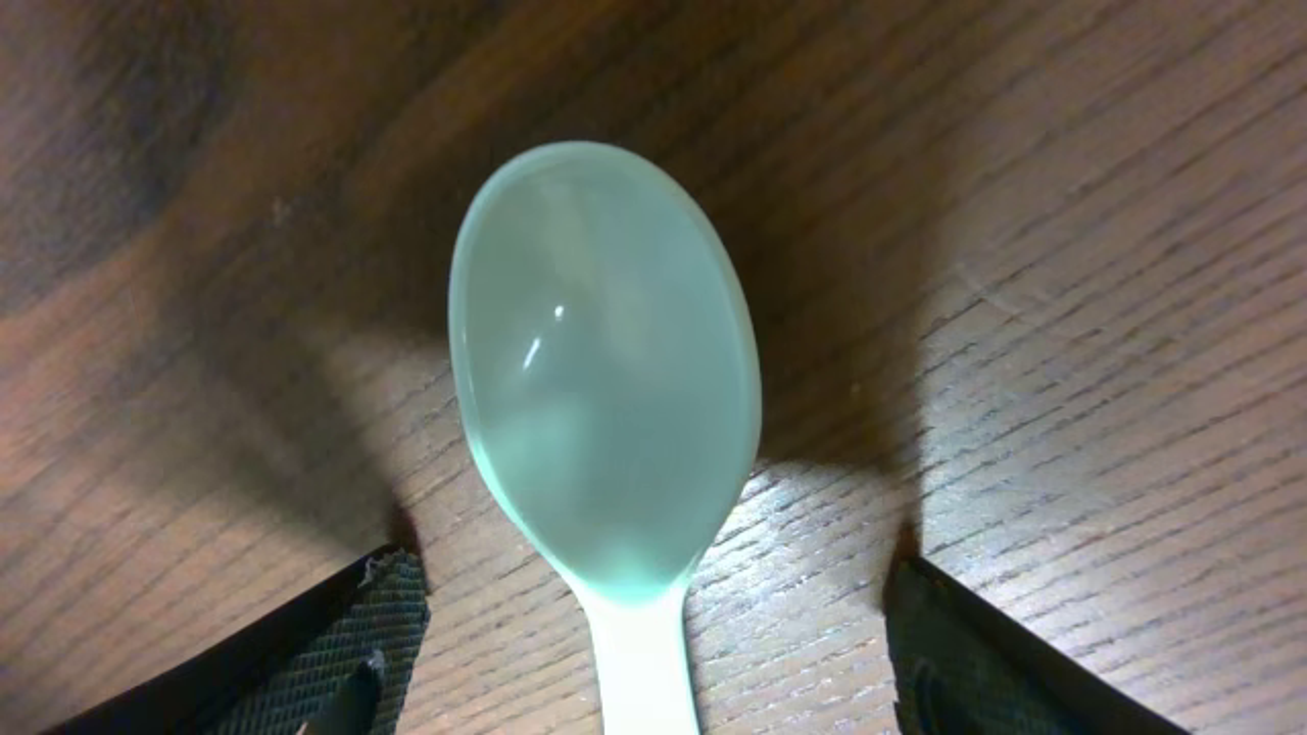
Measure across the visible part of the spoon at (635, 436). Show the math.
Real size ≈ 3.3 cm
Edges: (475, 460), (760, 419)
Size in the image = √((760 - 475)² + (460 - 419)²) = 288 px
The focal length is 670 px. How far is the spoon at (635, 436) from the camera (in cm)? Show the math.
Distance from the camera = focal length × real size / size in the image = 670 × 3.3 / 288 = 7.7 cm
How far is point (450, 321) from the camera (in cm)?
7.2
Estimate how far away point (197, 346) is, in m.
0.080
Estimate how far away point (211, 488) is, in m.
0.091
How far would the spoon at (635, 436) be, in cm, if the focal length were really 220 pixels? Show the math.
Distance from the camera = focal length × real size / size in the image = 220 × 3.3 / 288 = 2.5 cm
